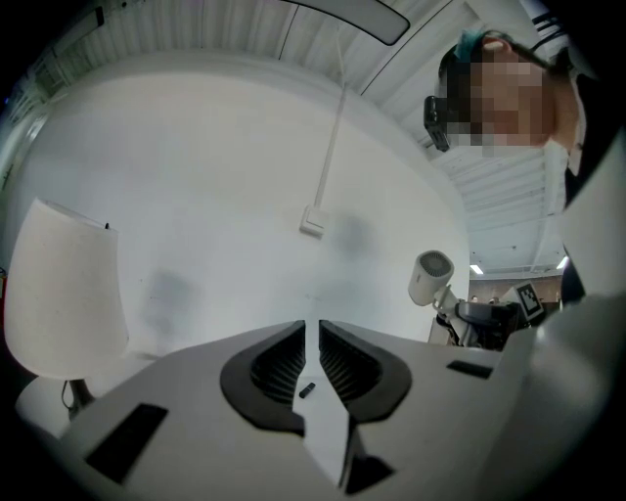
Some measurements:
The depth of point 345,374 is 7.3 centimeters.
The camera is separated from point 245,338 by 7.8 centimeters.
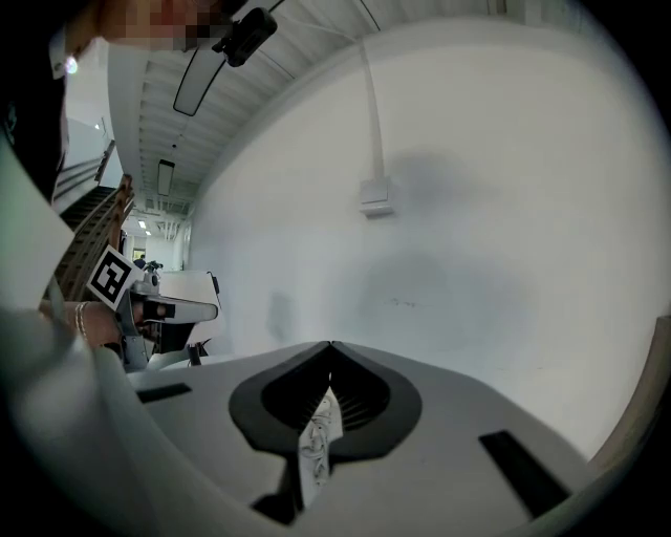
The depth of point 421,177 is 34.5 centimeters.
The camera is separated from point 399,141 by 37.2 centimeters.
